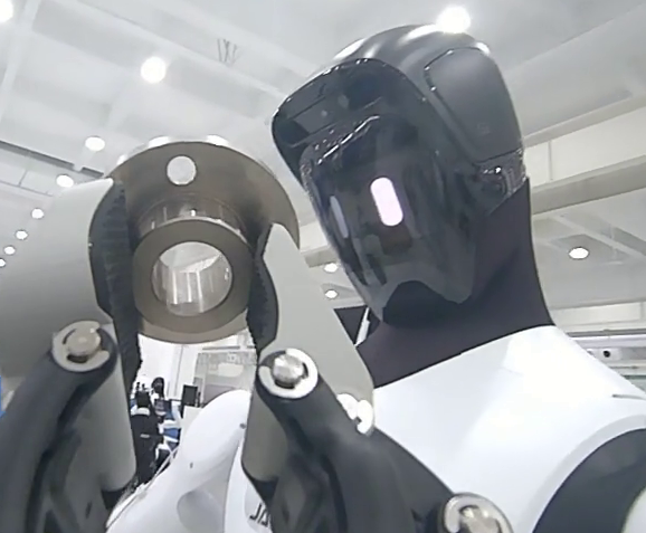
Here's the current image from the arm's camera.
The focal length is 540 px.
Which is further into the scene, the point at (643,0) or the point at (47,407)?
The point at (643,0).
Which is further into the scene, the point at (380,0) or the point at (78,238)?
The point at (380,0).
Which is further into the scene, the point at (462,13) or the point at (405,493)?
The point at (462,13).
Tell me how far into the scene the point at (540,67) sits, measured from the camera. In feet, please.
~23.9 ft.
